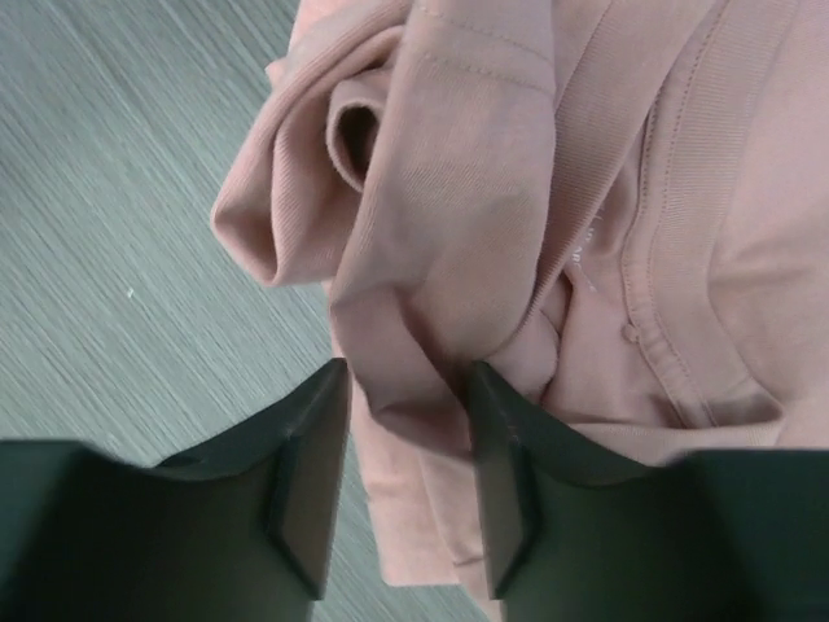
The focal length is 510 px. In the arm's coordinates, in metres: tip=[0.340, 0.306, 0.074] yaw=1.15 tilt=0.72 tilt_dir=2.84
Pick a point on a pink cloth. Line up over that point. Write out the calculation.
Pink cloth: pixel (571, 193)
Where the gripper would land: (407, 371)
Offset right in the picture: about 0.044 m
Offset up in the picture: about 0.050 m
Picture right, in the arm's axes = (cos(yaw), sin(yaw)) = (cos(1.15), sin(1.15)) = (0.408, 0.913)
Picture up, in the arm's axes = (-sin(yaw), cos(yaw)) = (-0.913, 0.408)
Move = offset right * picture right + offset up * picture up = 0.044 * (0.408, 0.913) + 0.050 * (-0.913, 0.408) = (-0.028, 0.061) m
Goal = tip + move = (0.340, 0.306) + (-0.028, 0.061) = (0.312, 0.367) m
Distance to move = sqrt((-0.028)^2 + 0.061^2) = 0.067 m
Lined up before the move (within 0.02 m)? 0.067 >= 0.02, so no
